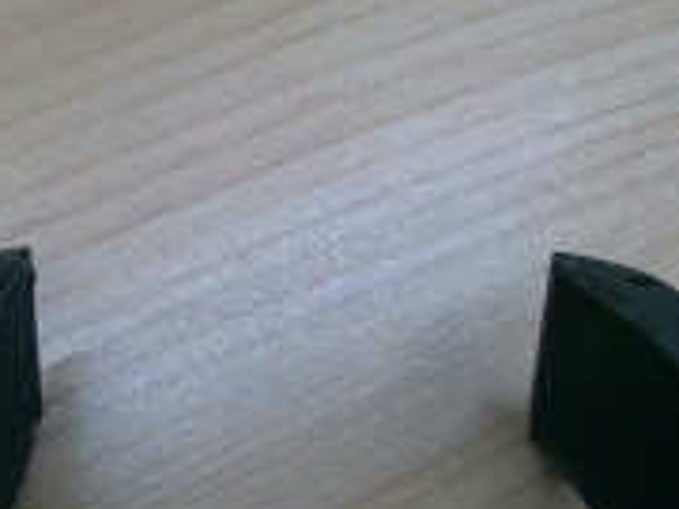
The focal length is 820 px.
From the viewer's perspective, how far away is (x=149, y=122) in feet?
0.42

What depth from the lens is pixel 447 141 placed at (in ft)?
0.44

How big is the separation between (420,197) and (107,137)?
0.161ft

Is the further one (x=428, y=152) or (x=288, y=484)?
(x=428, y=152)

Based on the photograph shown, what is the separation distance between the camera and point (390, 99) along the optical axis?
13.6cm

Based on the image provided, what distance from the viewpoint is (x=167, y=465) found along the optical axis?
0.328 feet

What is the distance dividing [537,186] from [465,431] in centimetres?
4.2

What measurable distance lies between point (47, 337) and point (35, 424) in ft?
0.05

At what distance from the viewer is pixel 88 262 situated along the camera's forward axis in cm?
11.3

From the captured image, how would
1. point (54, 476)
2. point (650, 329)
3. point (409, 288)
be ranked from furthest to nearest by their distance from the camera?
point (409, 288), point (54, 476), point (650, 329)

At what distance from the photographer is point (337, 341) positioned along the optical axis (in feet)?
0.37

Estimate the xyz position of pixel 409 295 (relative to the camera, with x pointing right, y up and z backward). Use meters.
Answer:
(0.009, -0.006, -0.118)

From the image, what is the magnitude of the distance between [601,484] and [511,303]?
4.0cm

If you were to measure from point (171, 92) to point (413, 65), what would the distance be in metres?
0.04

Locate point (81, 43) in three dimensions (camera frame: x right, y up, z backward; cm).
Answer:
(-4.4, 3.6, -13.4)

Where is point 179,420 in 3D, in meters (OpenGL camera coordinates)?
(-0.021, -0.021, -0.103)

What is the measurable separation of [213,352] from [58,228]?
0.03m

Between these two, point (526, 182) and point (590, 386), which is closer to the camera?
point (590, 386)

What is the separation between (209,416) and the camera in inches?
4.10

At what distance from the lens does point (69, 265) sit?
11.2 centimetres

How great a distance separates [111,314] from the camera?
0.359 feet

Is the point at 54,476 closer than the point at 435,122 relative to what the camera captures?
Yes

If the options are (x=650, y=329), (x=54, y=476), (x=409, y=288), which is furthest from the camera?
(x=409, y=288)
